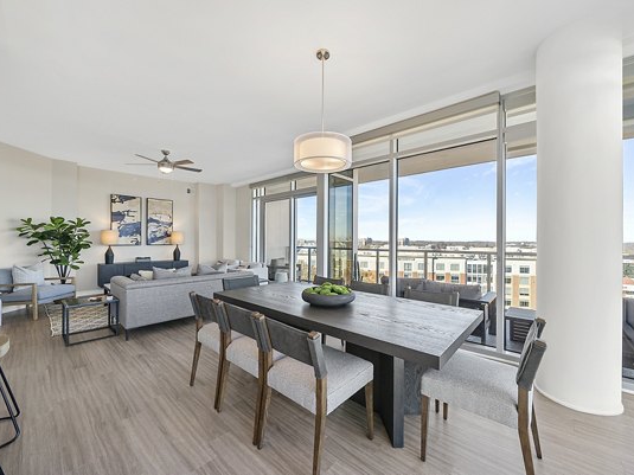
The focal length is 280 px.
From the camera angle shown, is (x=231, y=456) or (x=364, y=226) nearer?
(x=231, y=456)

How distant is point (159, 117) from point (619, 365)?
5.28 metres

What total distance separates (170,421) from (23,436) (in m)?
0.87

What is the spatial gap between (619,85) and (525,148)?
909 mm

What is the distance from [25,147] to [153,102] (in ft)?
11.9

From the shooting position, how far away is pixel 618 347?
6.66ft

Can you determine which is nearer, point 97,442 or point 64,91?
point 97,442

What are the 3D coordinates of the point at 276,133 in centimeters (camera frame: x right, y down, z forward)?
(-60, -158, 431)

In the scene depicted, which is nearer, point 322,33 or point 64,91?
point 322,33

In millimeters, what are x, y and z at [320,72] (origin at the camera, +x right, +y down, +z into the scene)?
(42, -1577, 2714)

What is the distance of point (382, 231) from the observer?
419 cm

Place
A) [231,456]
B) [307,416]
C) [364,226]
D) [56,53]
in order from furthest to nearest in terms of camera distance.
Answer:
[364,226] > [56,53] > [307,416] > [231,456]

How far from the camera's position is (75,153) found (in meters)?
5.40

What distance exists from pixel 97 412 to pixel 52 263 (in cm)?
473

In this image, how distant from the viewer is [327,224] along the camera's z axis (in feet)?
16.5

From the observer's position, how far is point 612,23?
2.03 meters

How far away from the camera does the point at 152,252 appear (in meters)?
7.38

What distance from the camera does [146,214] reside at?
23.9ft

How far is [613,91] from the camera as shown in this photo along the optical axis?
6.66 feet

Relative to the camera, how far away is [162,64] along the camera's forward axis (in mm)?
2632

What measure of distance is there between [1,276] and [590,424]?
7.48 m

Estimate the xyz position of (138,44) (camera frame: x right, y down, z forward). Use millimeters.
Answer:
(-1463, -1585, 2364)

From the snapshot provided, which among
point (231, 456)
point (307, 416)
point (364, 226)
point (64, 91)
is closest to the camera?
point (231, 456)
